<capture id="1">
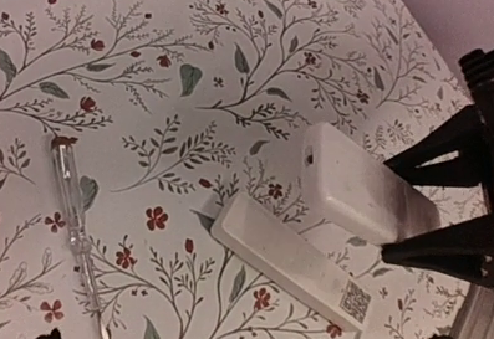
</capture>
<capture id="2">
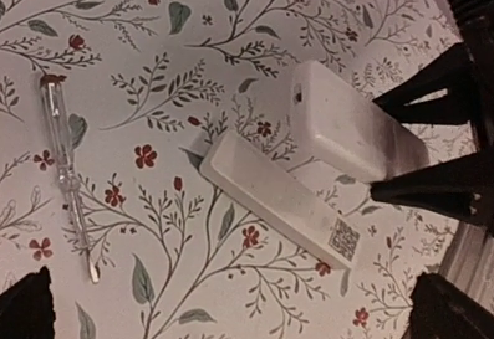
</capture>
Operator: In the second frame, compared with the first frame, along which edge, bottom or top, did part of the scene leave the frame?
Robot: top
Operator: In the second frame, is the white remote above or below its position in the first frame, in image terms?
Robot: above
